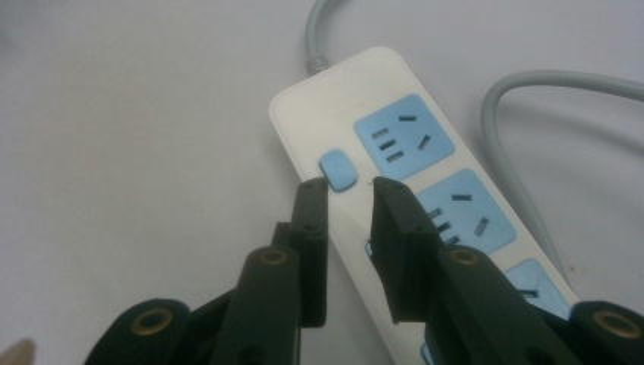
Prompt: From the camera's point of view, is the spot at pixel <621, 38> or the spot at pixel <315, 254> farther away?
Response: The spot at pixel <621, 38>.

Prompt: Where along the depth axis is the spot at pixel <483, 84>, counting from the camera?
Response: 18.3 cm.

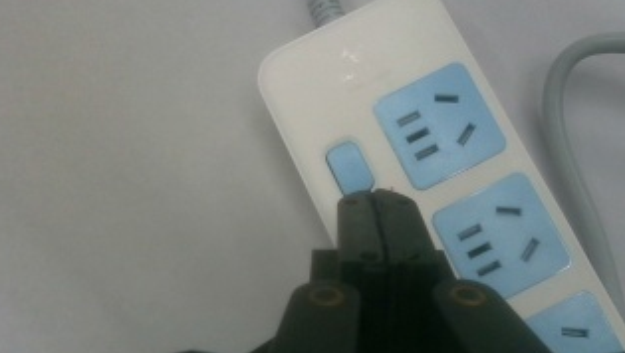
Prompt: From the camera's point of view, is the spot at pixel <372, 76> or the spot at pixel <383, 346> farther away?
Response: The spot at pixel <372, 76>.

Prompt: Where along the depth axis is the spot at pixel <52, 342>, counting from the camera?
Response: 17.5 cm.

